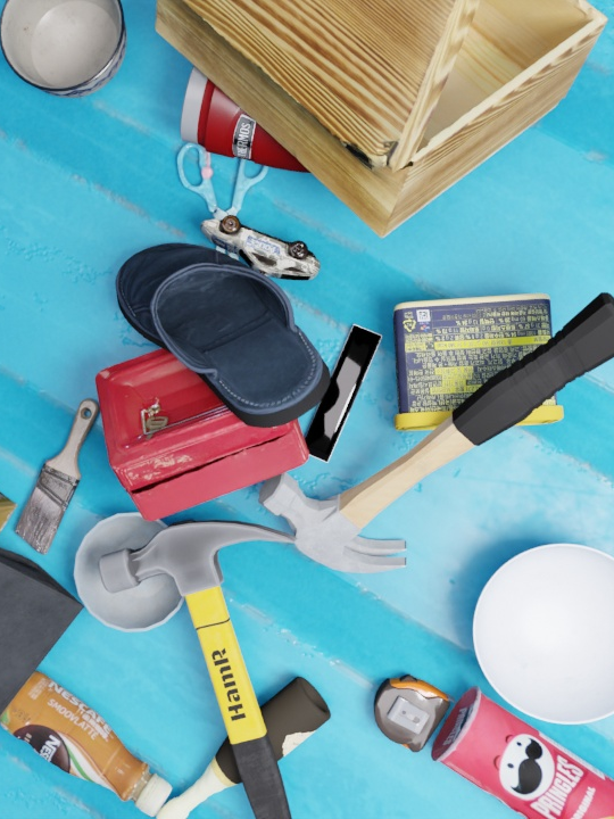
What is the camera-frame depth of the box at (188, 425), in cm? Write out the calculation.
Edges: (123, 488), (299, 423)
Physical span parallel to the image plane ≈ 16.0 cm
Span in the image = √((299 - 123)² + (488 - 423)²) = 188 px
Focal length ≈ 1040 px
Distance from the camera = focal length × physical span / span in the image = 1040 × 16.0 / 188 = 88.5 cm
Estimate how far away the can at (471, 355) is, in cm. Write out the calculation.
Edges: (394, 334), (554, 334)
Physical span parallel to the image plane ≈ 13.6 cm
Span in the image = 554 - 394 = 160 px
Distance from the camera = focal length × physical span / span in the image = 1040 × 13.6 / 160 = 88.4 cm
